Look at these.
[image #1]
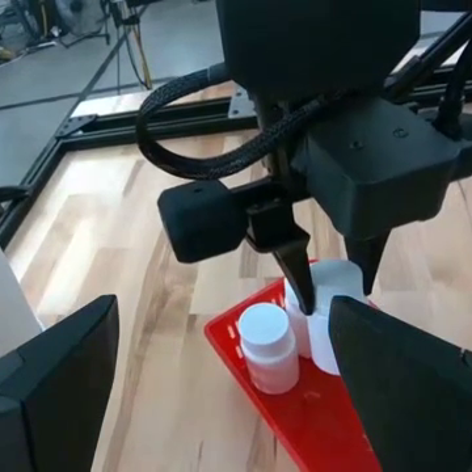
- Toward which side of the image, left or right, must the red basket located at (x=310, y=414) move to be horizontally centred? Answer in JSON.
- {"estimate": "left"}
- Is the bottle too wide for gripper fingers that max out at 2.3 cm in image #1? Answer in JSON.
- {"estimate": true}
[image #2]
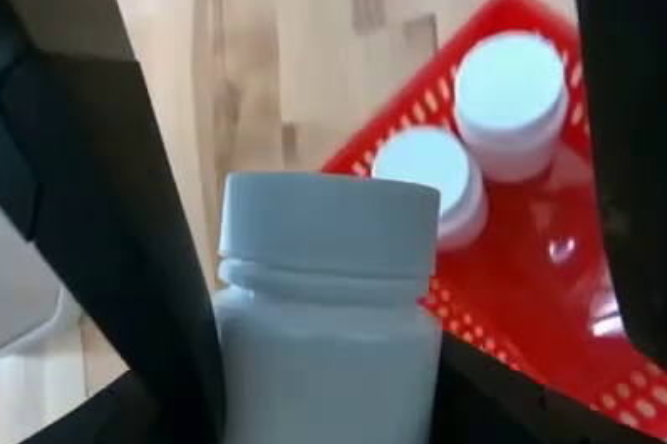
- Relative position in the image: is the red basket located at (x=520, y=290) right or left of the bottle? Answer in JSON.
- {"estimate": "right"}
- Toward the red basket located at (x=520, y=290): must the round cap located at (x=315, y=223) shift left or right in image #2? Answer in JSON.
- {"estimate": "right"}
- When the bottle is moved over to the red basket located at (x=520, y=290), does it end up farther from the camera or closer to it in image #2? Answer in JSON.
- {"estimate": "farther"}
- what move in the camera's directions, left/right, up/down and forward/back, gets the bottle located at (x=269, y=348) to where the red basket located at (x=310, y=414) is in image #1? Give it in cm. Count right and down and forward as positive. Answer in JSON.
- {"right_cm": 3.6, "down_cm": 5.8, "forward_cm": 2.4}
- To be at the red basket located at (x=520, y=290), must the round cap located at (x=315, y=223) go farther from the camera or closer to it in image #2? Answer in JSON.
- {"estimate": "farther"}
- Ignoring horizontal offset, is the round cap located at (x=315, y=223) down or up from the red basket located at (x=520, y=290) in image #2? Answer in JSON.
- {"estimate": "up"}
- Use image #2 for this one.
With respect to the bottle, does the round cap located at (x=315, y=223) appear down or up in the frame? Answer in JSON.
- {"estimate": "up"}
